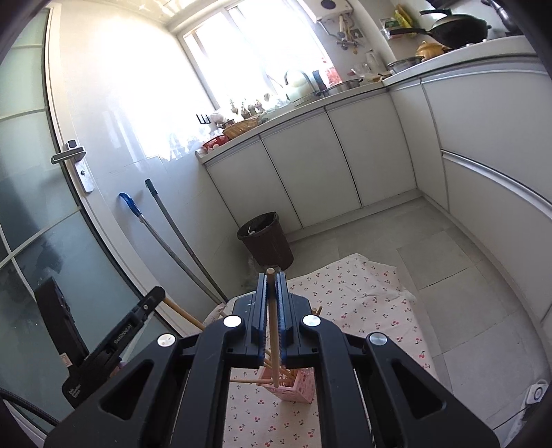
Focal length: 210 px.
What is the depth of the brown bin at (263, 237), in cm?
113.6
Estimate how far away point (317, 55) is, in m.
1.276
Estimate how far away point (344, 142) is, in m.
1.061
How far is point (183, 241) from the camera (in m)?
0.777
